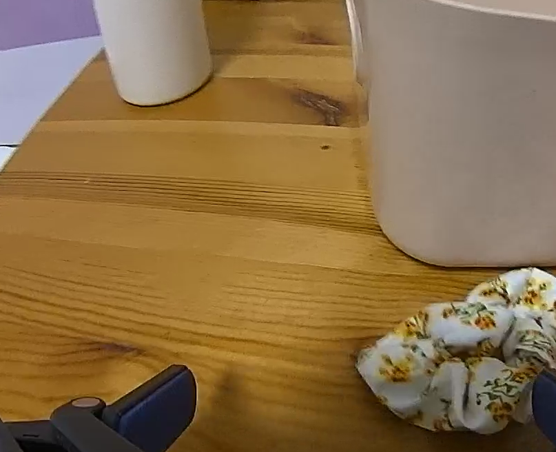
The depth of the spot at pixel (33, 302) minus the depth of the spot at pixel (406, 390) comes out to 6.0 cm.
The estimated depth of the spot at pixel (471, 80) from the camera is 12.4 cm.
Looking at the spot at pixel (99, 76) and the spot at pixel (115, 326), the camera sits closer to the spot at pixel (115, 326).
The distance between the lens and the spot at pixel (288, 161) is 25.7 cm.
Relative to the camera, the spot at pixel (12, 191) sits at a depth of 27.1 cm.
